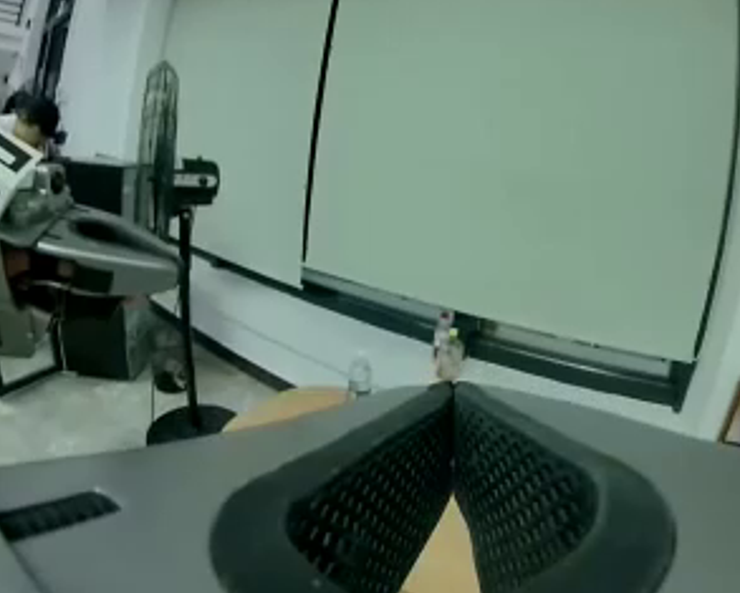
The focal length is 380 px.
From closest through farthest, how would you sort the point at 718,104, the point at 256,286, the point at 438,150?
the point at 718,104, the point at 438,150, the point at 256,286

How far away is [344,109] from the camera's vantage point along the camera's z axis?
1.595m

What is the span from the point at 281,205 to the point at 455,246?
37.70 inches

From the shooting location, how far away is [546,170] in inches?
46.67

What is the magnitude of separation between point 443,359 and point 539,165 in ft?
2.637

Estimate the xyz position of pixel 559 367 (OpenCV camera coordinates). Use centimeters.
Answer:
(76.5, 32.2, 148.8)

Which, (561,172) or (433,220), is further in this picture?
(433,220)

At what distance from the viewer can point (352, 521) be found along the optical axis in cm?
8.6

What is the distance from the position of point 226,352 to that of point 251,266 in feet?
1.636

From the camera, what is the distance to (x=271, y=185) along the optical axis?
6.399ft

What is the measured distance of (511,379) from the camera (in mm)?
1512

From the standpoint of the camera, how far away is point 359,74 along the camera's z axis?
150.9cm

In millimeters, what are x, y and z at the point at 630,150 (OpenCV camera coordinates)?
(851, -458, 1006)

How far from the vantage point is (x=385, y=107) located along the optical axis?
4.854ft

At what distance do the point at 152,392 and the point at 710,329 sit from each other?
7.699ft

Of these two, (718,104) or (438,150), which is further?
(438,150)

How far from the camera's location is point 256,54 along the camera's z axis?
72.63 inches

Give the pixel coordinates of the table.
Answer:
(420,574)
